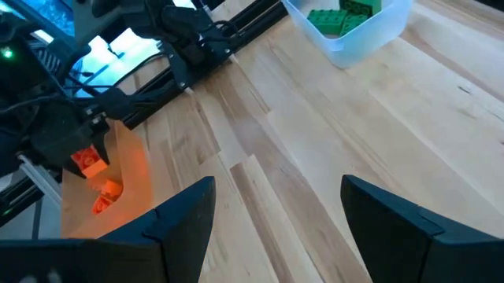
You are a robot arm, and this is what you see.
Question: how much distance between gripper fingers and the green block at pixel (326, 19)
A: 10.6 centimetres
B: 38.3 centimetres
C: 20.2 centimetres
Answer: B: 38.3 centimetres

